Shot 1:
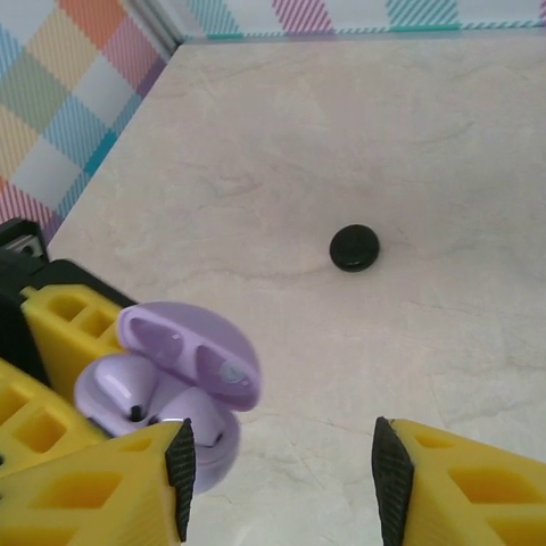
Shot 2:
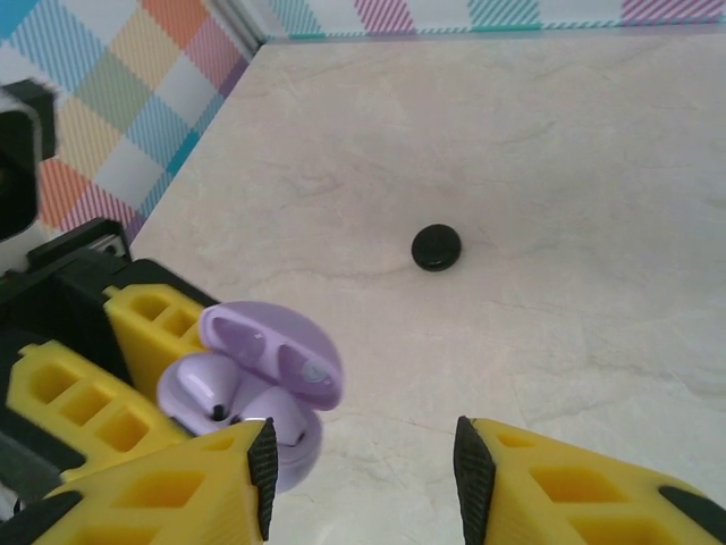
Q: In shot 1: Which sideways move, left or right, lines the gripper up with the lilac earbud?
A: Left.
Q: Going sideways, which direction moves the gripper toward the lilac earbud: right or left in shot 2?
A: Left.
